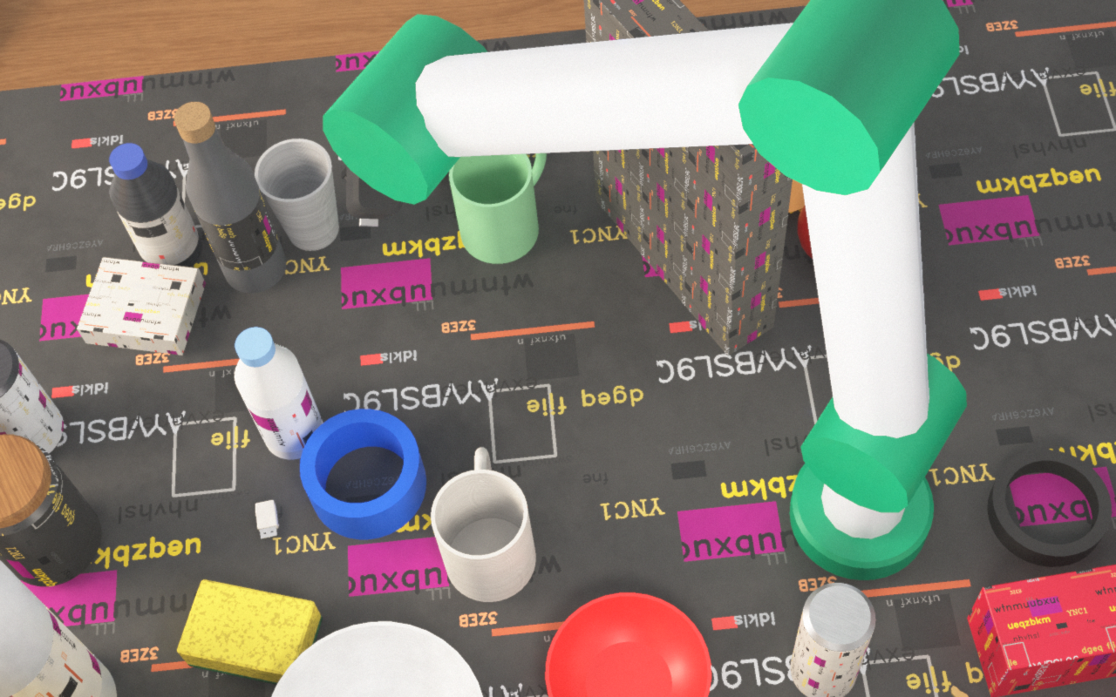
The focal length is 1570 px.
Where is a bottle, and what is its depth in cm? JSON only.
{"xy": [229, 205], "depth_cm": 135.4}
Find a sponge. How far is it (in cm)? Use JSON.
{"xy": [247, 632], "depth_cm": 127.1}
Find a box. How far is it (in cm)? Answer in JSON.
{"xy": [141, 306], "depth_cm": 144.1}
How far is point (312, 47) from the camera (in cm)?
244.2
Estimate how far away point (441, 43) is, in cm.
105.7
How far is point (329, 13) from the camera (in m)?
2.48
